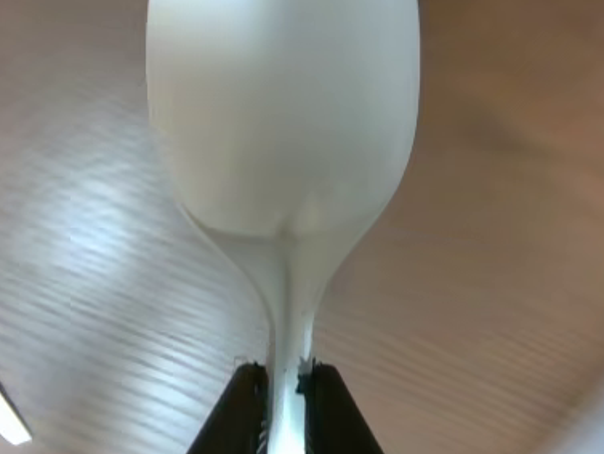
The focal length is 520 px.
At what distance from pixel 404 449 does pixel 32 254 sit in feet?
0.54

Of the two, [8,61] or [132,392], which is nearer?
[8,61]

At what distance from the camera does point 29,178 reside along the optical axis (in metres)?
0.16

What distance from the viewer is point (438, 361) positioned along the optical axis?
20.6 cm

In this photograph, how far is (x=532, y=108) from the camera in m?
0.17

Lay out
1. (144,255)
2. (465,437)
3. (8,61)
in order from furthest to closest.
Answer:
(465,437), (144,255), (8,61)

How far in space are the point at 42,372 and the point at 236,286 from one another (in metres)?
0.08

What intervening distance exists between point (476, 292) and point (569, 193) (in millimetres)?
47

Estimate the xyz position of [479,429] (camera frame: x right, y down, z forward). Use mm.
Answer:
(74, 84, 222)

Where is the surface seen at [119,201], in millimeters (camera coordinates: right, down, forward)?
(-59, -8, 164)

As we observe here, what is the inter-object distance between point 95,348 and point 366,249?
0.337 feet

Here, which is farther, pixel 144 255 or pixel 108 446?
pixel 108 446

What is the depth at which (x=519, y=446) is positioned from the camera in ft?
0.75

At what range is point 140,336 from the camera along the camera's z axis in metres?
0.18

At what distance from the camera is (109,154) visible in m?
0.16

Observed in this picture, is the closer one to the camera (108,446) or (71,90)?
(71,90)

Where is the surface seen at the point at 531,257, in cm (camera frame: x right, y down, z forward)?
(8.3, 1.1, 19.2)

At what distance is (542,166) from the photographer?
17.8 cm

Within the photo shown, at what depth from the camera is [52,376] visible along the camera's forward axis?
7.36 inches

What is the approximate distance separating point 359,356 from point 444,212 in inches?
2.50

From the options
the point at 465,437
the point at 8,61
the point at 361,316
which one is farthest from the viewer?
the point at 465,437

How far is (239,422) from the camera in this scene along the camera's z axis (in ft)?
0.24

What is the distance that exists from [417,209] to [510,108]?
4.4 centimetres
